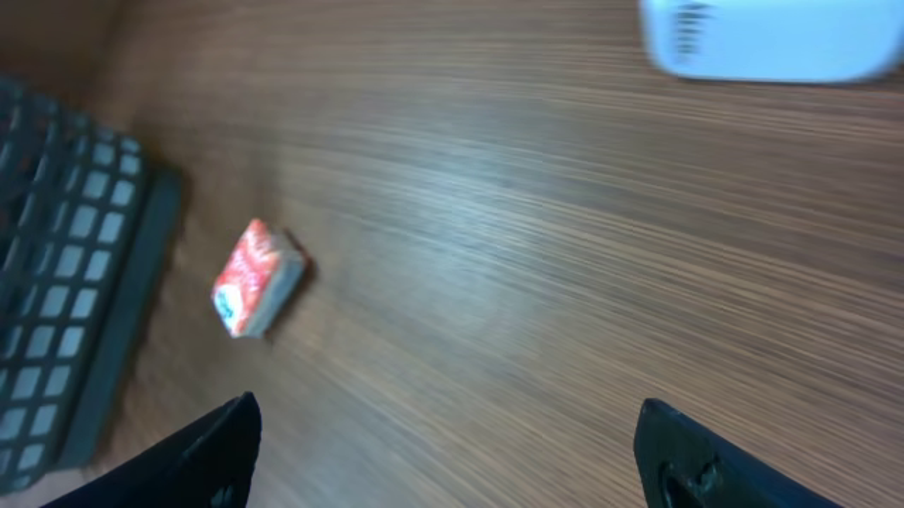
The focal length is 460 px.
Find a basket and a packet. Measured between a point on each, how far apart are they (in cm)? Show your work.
Basket: pixel (71, 325), depth ~ 40.6 cm
Packet: pixel (257, 277), depth ~ 32.3 cm
Offset across the image ~ 20.9 cm
Depth offset = 40.6 - 32.3 = 8.3 cm
Total distance = sqrt(offset across the image**2 + depth offset**2) = sqrt(20.9**2 + 8.3**2) = 22.5 cm
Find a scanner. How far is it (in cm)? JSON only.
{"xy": [770, 35], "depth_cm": 18.1}
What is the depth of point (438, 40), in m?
0.32
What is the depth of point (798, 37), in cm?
17.6
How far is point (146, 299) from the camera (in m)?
0.45
